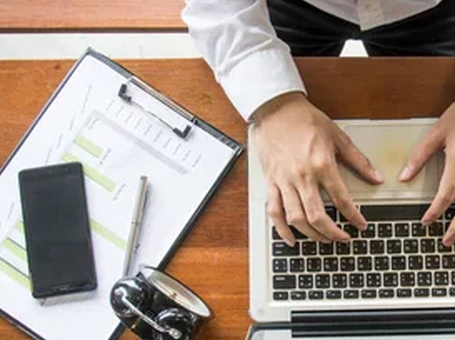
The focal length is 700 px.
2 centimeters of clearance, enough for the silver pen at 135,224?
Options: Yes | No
Yes
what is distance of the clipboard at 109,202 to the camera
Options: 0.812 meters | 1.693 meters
0.812 meters
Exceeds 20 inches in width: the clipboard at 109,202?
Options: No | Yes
No
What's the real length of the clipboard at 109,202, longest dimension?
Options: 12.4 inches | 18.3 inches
12.4 inches
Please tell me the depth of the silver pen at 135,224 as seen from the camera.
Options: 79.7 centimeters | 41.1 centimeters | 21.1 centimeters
79.7 centimeters
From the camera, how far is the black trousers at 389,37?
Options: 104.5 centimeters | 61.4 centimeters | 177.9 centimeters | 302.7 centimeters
104.5 centimeters
